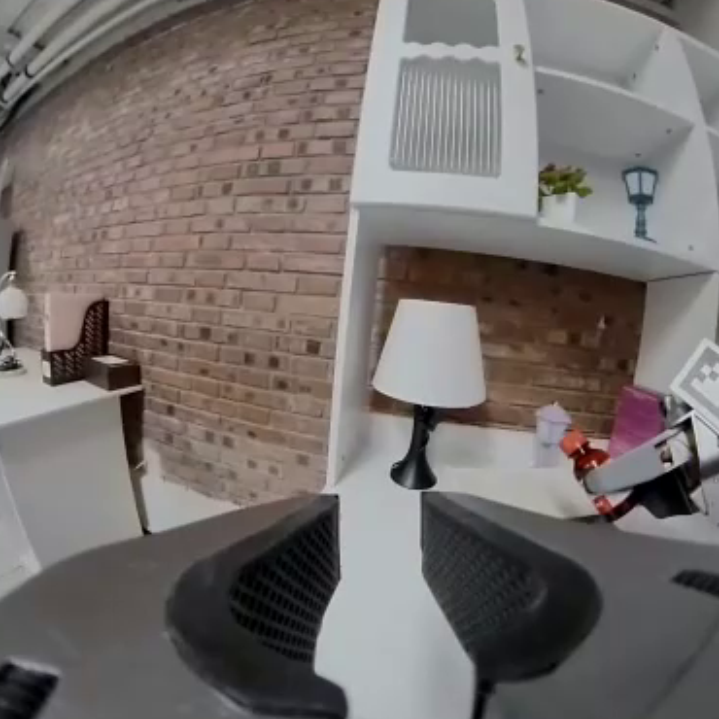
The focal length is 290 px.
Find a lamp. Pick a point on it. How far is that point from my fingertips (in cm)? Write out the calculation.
Where the fingertips would meet: pixel (396, 477), depth: about 11.0 cm
Lamp: pixel (430, 366), depth: about 46.6 cm
Forward = object depth - fingertip depth = 46.6 - 11.0 = 35.6 cm
Right of the fingertips: about 8.0 cm
Down from the fingertips: about -1.5 cm
Straight-line distance = sqrt(forward^2 + right^2 + down^2) = sqrt(35.6^2 + 8.0^2 + (-1.5)^2) = 36.5 cm
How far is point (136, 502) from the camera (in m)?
0.955
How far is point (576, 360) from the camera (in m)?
0.708
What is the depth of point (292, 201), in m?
0.788
